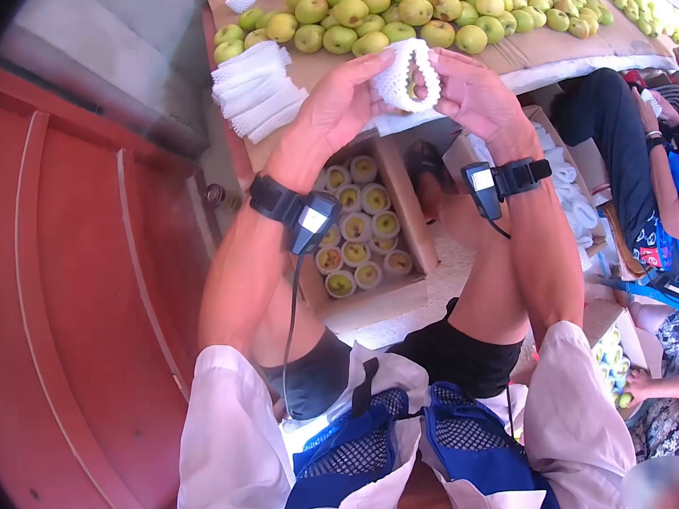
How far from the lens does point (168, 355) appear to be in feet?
1.605

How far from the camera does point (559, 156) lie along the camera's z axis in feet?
1.644

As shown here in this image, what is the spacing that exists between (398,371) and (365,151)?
568 mm

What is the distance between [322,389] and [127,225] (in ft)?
1.829

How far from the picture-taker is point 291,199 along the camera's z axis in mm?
281

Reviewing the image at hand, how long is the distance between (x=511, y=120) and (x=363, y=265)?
581 millimetres

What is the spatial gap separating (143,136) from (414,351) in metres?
0.954

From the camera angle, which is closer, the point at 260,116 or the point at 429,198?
the point at 260,116

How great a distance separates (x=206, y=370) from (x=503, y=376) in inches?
17.20

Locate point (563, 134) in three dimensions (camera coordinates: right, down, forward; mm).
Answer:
(580, -327, 513)

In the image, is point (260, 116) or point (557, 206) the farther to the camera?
point (260, 116)

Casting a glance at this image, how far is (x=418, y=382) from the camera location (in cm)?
43.4

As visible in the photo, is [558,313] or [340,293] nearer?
[558,313]

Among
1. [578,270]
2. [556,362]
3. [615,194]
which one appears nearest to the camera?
[556,362]

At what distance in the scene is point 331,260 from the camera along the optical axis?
77.2cm

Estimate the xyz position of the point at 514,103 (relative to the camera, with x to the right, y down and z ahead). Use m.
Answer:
(0.182, -0.164, 0.225)

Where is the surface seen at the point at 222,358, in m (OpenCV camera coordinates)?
(-0.123, 0.105, 0.258)

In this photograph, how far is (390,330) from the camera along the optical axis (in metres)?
0.802

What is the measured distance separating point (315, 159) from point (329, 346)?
0.331 meters

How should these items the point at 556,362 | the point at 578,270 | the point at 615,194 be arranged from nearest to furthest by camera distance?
the point at 556,362
the point at 578,270
the point at 615,194

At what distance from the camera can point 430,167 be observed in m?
0.762

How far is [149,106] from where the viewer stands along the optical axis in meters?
0.615

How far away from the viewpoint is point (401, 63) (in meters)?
0.229
